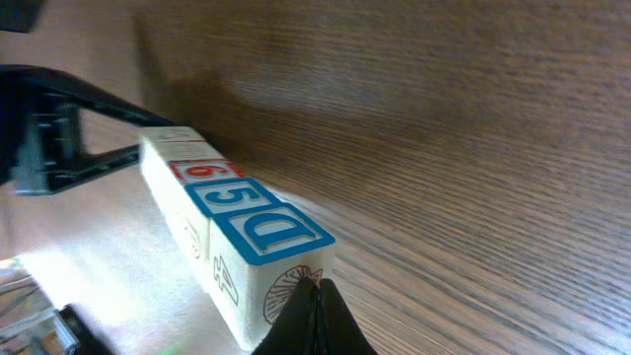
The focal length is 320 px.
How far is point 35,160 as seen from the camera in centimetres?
17.1

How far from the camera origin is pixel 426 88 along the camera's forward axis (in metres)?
0.12

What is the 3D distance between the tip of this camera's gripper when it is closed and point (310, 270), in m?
0.007

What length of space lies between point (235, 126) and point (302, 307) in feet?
0.43

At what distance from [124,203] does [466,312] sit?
0.965ft

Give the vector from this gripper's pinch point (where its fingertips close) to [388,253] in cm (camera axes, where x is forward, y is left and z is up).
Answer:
(4.6, -3.4, 0.1)

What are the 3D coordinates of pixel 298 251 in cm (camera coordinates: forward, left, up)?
(9.4, 0.4, -2.2)

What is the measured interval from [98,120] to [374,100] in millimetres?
278

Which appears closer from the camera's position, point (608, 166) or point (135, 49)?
point (608, 166)

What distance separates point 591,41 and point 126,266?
38.5 cm

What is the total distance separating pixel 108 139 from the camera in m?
0.29

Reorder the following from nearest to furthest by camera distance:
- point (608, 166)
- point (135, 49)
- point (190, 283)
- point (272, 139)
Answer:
point (608, 166), point (272, 139), point (135, 49), point (190, 283)

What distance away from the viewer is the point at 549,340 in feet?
0.36

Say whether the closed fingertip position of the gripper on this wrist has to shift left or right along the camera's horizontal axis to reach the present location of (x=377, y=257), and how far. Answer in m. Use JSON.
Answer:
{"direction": "right", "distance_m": 0.029}

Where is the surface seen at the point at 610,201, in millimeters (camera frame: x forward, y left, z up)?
(93, -87, -7)

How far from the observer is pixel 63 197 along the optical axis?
16.05 inches

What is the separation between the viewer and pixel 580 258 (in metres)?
0.10

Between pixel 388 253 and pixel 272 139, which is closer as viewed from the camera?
pixel 388 253

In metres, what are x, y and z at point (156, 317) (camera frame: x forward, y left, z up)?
(0.311, 0.153, -0.138)

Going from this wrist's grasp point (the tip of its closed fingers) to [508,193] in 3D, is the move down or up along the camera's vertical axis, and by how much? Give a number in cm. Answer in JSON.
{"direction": "up", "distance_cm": 2.9}

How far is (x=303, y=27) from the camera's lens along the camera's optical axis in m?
0.14

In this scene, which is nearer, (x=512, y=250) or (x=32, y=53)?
(x=512, y=250)

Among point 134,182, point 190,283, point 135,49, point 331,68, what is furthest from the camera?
point 134,182

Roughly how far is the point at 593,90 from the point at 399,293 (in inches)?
3.98

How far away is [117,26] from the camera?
23.7 centimetres

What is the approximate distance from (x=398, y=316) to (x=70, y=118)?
20.5 centimetres

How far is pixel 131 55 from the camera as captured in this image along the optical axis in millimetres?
234
